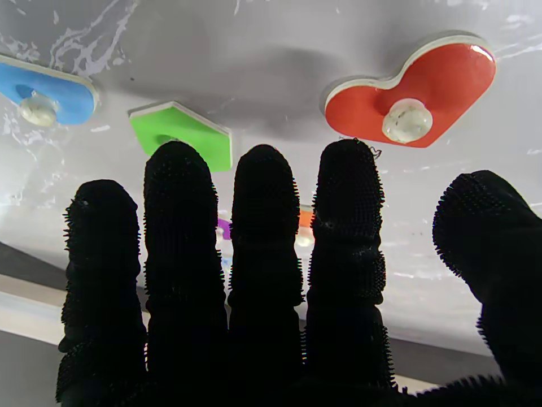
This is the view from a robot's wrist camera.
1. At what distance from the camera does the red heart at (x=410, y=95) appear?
Approximately 0.099 metres.
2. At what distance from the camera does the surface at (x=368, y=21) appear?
Approximately 0.083 metres.
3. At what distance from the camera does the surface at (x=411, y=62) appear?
Approximately 0.090 metres.
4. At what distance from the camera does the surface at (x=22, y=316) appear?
Approximately 0.602 metres.
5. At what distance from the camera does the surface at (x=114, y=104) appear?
Approximately 0.130 metres.
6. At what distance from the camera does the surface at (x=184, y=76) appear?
Approximately 0.110 metres.
